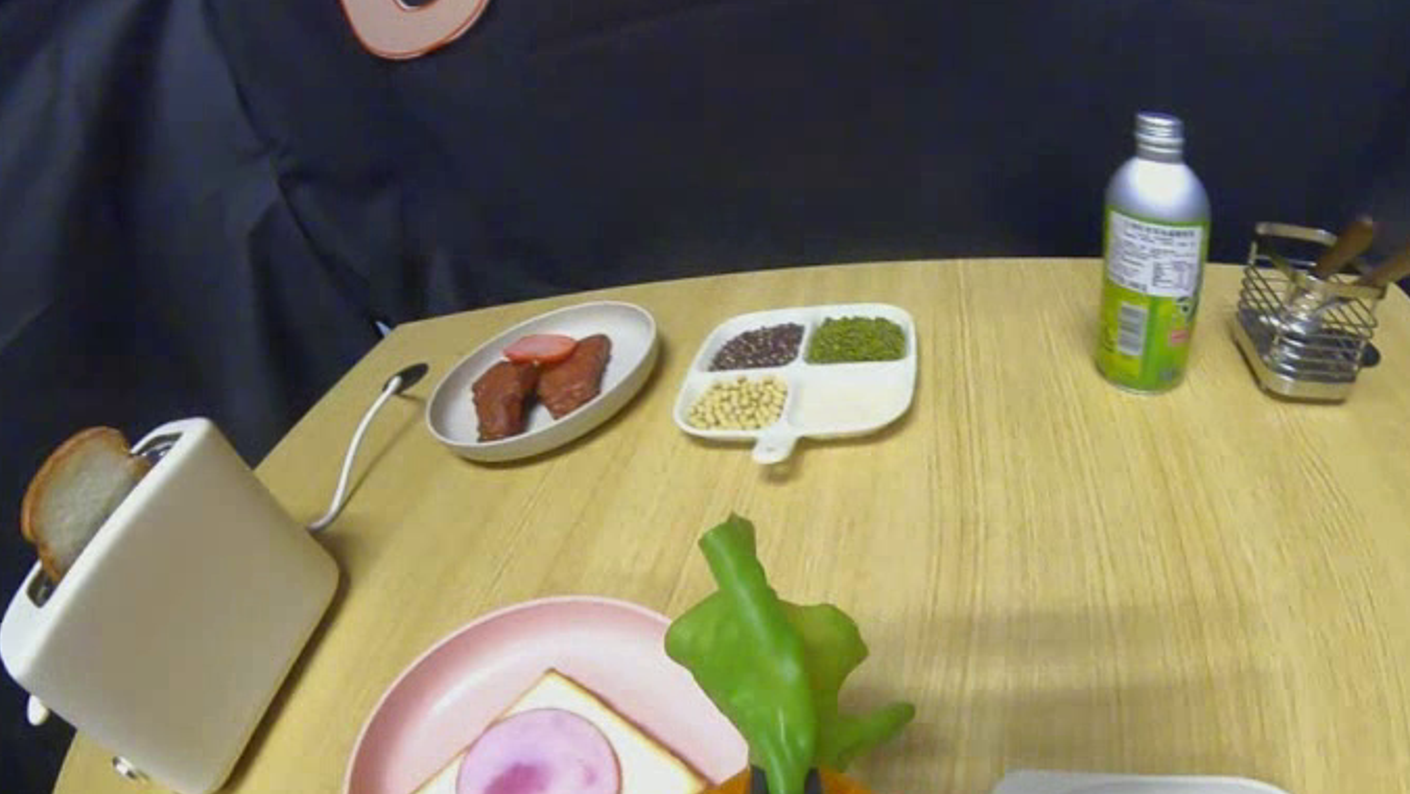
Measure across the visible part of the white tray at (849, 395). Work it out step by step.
Real size ≈ 16.7 cm
Edges: (678, 395), (915, 374)
Size in the image = √((915 − 678)² + (395 − 374)²) = 238 px
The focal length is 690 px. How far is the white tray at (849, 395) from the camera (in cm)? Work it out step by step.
Depth = focal length × real size / size in the image = 690 × 16.7 / 238 = 48.4 cm
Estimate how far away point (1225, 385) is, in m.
0.406
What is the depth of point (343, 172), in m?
0.779
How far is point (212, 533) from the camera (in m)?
0.287
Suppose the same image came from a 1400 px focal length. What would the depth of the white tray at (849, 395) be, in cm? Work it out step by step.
Depth = focal length × real size / size in the image = 1400 × 16.7 / 238 = 98.2 cm
